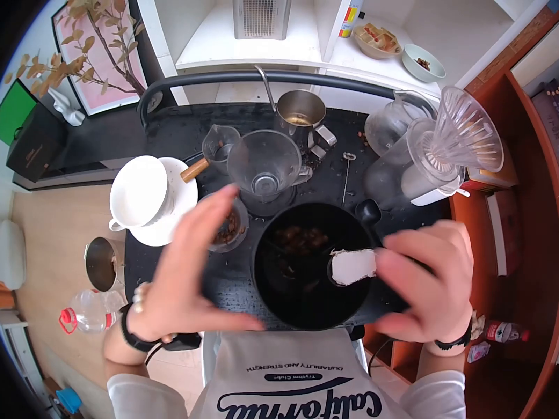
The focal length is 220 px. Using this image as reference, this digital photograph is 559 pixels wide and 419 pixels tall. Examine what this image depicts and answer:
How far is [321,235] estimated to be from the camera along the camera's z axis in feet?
0.623

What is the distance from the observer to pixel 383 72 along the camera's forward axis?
39.8 centimetres

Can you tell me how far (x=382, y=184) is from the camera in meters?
0.336

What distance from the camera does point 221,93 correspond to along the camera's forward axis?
0.775 m

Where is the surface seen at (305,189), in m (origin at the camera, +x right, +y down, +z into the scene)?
(0.041, -0.032, 0.338)

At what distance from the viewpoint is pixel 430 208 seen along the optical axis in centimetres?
36.9

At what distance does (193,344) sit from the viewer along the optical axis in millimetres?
201

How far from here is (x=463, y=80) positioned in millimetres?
305

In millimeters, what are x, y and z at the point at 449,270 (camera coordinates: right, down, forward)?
(88, 33, 84)

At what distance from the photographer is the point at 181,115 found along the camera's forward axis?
0.366m

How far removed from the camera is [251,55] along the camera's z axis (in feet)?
1.261

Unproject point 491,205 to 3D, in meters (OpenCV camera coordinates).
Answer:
(0.654, -0.011, 0.424)
